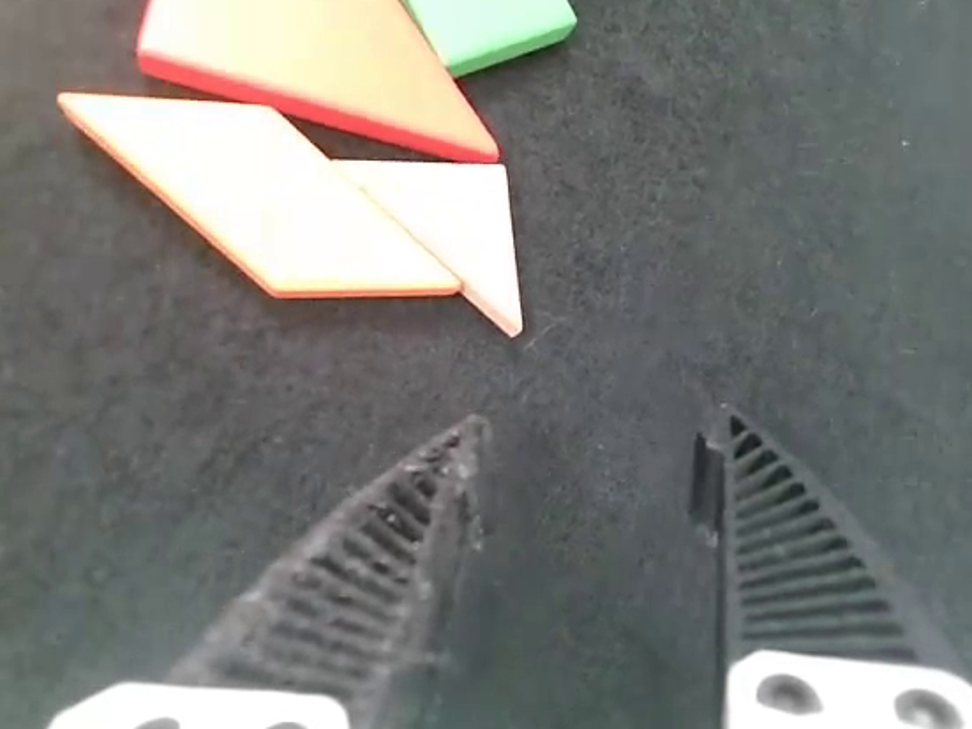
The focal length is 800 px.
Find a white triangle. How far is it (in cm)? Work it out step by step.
Location: (448, 226)
Endpoints: (425, 249), (505, 171)
Apparent size = sqrt((505 - 425)**2 + (249 - 171)**2) = 112 px
True size ~ 2.3 cm
Distance from the camera = focal length * true size / apparent size = 800 * 2.3 / 112 = 16.4 cm
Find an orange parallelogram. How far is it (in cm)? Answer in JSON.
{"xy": [256, 193], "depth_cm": 14.0}
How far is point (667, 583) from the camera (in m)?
0.162
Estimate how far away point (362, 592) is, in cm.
9.2
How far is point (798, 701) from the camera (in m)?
0.079
